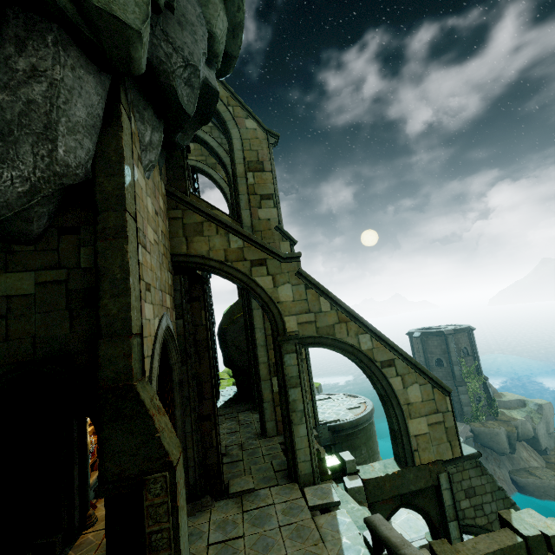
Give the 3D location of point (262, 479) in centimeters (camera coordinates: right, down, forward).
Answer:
(-51, 674, 923)

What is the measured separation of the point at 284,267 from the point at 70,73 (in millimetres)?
7236

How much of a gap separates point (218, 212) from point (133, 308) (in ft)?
32.4

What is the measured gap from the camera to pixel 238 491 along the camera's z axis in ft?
28.3

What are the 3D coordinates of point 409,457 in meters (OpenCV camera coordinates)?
(4.62, 6.28, 9.69)

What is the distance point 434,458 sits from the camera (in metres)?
9.78

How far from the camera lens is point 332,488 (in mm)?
8406

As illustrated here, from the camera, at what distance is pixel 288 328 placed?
970 cm

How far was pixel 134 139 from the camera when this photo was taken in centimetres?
641

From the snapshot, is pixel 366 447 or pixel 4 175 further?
pixel 366 447

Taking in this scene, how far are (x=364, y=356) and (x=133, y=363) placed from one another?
7.73m

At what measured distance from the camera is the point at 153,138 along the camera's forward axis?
7188 mm

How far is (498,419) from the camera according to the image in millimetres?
29656

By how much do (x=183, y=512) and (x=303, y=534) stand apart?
352 centimetres

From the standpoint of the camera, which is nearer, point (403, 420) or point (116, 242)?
point (116, 242)

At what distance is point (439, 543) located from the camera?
5.86 meters

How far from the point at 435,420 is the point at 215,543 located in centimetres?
805

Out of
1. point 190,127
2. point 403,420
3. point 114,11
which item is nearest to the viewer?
point 114,11

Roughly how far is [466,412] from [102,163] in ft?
123

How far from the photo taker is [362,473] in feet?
31.5

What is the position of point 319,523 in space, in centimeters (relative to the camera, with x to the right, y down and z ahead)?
(108, 632, 713)

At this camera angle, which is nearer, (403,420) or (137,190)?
(137,190)

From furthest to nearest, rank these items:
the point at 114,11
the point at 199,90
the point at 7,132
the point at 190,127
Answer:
the point at 190,127 > the point at 199,90 > the point at 114,11 > the point at 7,132
